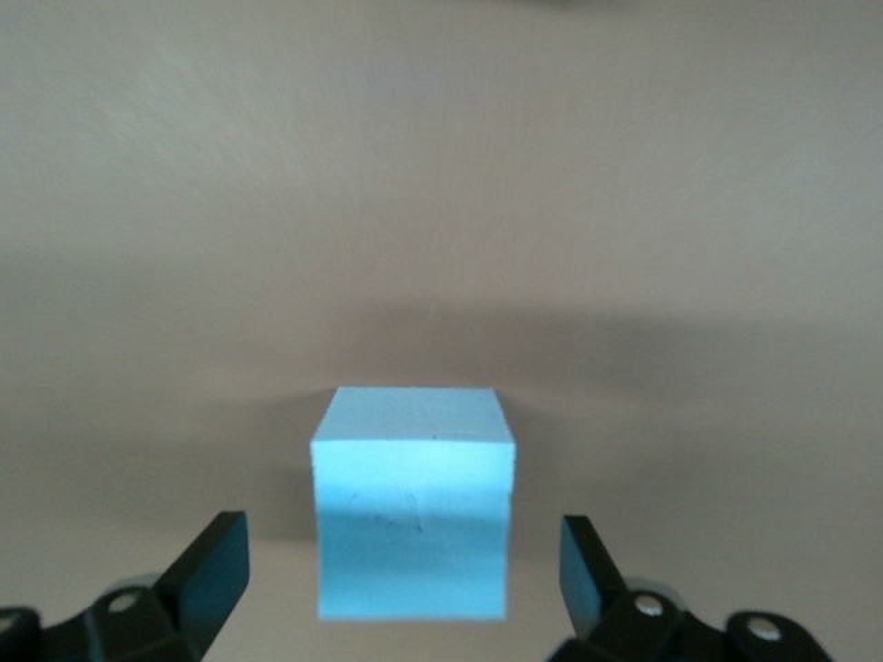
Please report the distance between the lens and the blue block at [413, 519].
~16 centimetres
